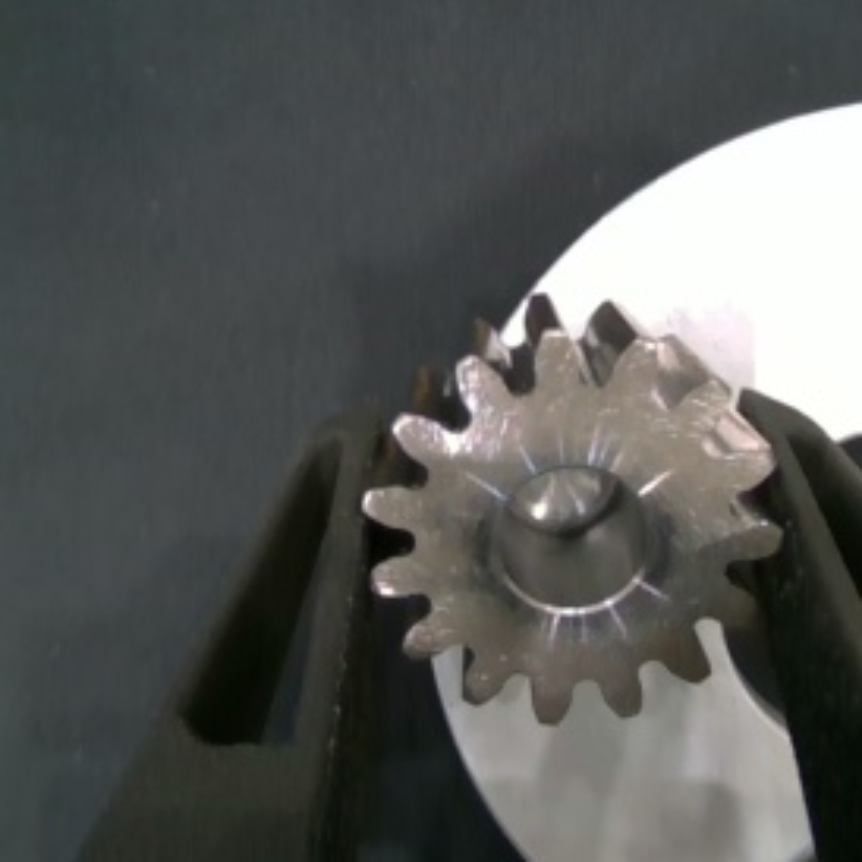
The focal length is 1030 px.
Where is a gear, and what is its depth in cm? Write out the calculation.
Position in the image: (577, 520)
Endpoints: (467, 658), (696, 359)
Apparent size = sqrt((696 - 467)^2 + (658 - 359)^2) = 377 px
Real size: about 3.8 cm
Distance = focal length * real size / apparent size = 1030 * 3.8 / 377 = 10.4 cm
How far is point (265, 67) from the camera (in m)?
0.15
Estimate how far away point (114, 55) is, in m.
0.15
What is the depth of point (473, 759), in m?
0.15
